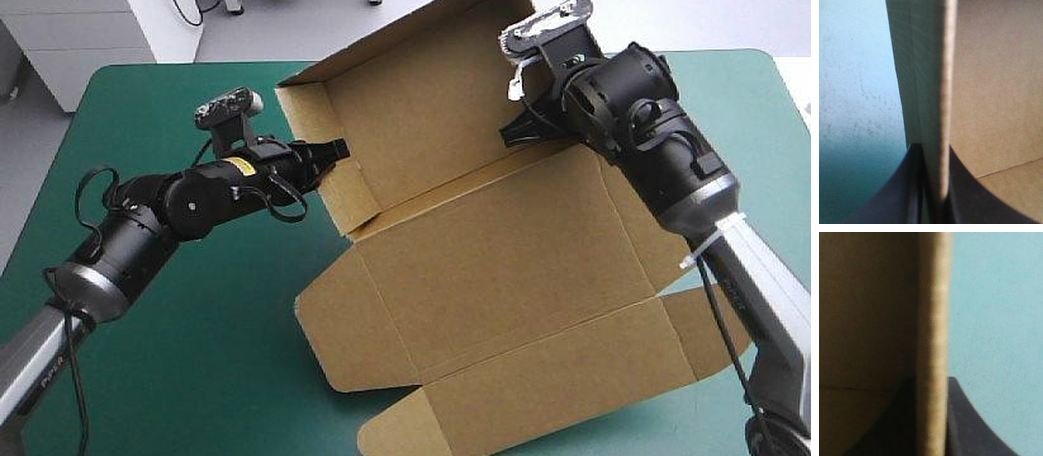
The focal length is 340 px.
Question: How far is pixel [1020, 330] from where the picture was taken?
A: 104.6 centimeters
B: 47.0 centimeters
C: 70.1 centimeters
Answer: B

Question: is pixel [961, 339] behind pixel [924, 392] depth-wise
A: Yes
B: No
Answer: A

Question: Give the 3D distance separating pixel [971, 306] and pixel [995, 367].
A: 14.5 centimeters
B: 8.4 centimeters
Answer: B

